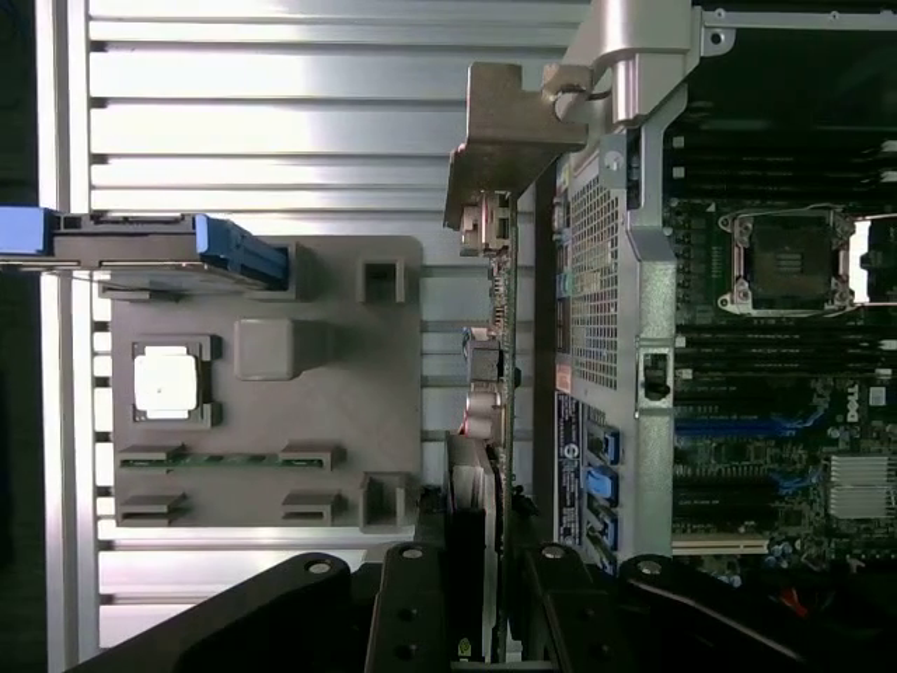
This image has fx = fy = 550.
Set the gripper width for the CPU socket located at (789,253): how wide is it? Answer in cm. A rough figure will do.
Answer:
8 centimeters
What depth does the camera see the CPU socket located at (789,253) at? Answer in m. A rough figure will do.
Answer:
0.38 meters
